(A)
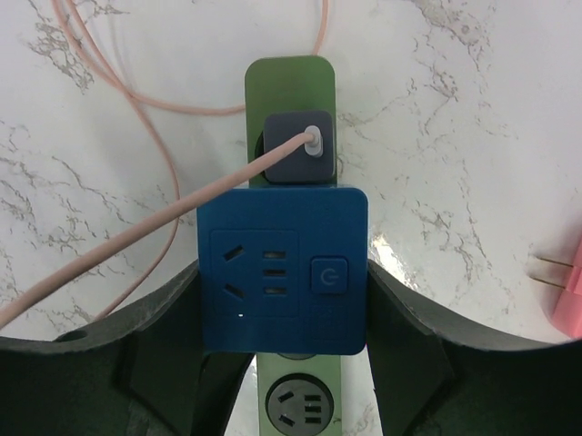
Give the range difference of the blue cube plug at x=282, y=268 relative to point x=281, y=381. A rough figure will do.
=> -7 centimetres
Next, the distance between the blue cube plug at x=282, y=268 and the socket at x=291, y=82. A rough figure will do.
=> 10 centimetres
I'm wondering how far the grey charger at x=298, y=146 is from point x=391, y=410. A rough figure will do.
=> 9 centimetres
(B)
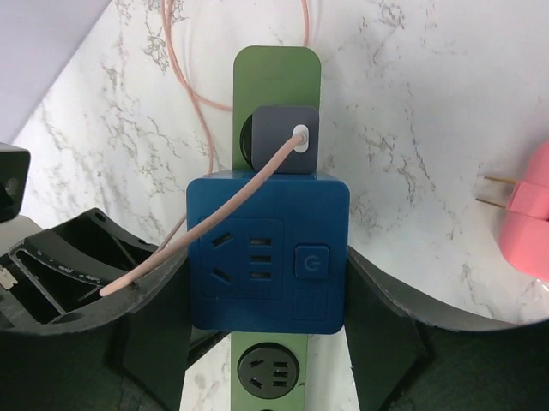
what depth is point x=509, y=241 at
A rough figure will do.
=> 16 centimetres
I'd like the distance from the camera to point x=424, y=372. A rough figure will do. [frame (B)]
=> 6 centimetres
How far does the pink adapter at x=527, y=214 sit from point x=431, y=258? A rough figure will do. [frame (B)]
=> 5 centimetres
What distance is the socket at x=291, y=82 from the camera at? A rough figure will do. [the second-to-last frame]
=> 18 centimetres
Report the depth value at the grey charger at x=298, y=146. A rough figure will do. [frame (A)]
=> 14 centimetres
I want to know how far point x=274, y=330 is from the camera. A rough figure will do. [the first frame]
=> 12 centimetres
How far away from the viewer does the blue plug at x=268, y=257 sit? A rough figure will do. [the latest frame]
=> 12 centimetres
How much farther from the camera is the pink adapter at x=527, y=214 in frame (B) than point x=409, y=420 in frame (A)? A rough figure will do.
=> 6 centimetres
